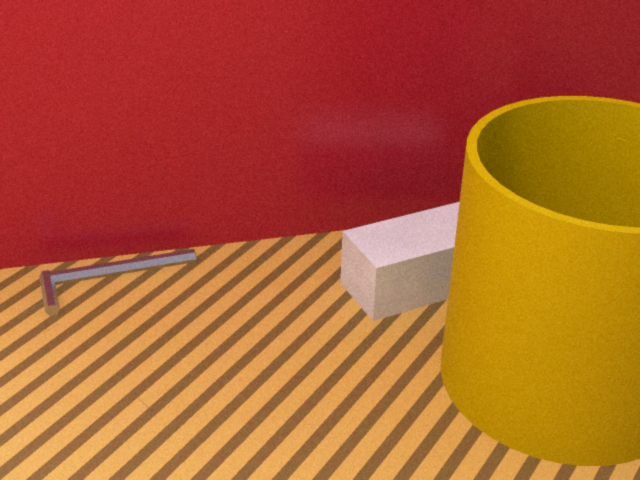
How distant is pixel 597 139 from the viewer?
1.078 ft

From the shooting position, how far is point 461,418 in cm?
31.8

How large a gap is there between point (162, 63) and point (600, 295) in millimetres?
173

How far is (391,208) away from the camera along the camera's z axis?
1.341 ft

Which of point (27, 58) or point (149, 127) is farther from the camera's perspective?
point (149, 127)

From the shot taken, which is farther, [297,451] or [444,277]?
[444,277]

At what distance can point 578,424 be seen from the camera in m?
0.294

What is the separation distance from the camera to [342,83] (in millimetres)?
372

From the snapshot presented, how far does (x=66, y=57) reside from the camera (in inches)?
13.44

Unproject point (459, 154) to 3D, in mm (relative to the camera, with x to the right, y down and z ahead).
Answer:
(56, -35, 402)

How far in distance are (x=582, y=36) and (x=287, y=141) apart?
0.122 m

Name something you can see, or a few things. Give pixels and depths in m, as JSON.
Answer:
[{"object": "mug", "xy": [549, 281], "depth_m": 0.271}]

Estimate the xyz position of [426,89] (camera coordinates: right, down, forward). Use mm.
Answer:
(41, -58, 382)

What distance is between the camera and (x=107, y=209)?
1.238 feet

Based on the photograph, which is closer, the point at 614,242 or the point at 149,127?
the point at 614,242

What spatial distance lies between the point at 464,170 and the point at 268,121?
4.06 inches

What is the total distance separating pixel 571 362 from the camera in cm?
28.2
